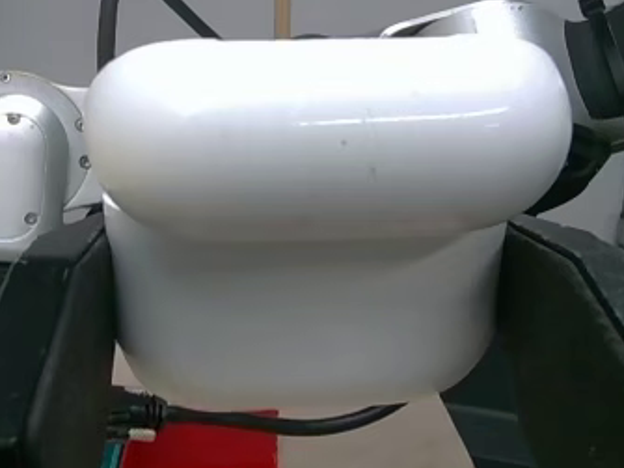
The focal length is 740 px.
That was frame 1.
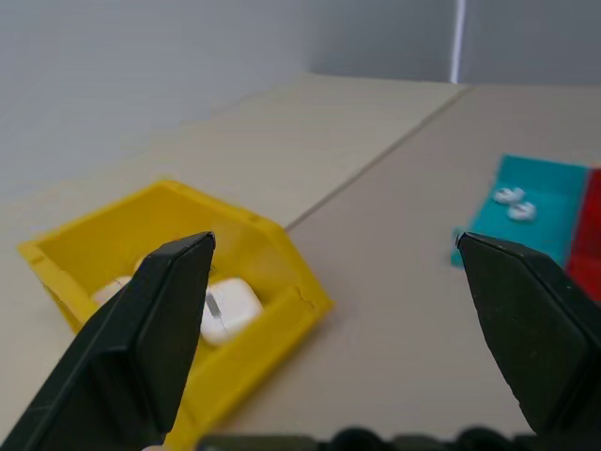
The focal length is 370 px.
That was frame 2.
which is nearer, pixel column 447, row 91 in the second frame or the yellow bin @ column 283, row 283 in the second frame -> yellow bin @ column 283, row 283 in the second frame
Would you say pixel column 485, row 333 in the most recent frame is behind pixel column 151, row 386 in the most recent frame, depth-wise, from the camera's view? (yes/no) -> yes
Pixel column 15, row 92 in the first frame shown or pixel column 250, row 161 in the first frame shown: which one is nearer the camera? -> pixel column 250, row 161 in the first frame shown
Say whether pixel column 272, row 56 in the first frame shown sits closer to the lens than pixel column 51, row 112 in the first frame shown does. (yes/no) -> yes
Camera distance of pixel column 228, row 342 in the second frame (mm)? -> 208
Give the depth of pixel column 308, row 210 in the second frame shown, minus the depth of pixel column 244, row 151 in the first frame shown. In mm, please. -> 329
